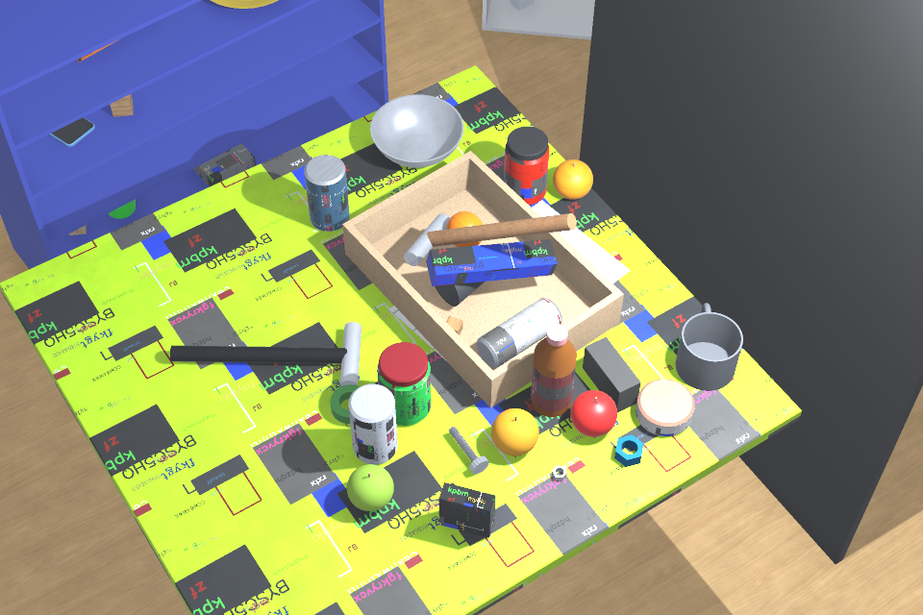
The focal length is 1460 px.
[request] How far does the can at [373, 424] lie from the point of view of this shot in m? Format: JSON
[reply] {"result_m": 2.05}
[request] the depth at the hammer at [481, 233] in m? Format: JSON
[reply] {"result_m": 2.22}
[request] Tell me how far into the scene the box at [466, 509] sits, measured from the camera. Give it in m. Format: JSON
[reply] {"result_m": 2.02}
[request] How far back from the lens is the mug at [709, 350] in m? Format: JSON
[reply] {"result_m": 2.26}
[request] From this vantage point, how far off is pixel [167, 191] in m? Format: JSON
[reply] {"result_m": 3.30}
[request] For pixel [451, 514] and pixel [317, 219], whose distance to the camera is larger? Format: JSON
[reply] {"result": "pixel [317, 219]"}
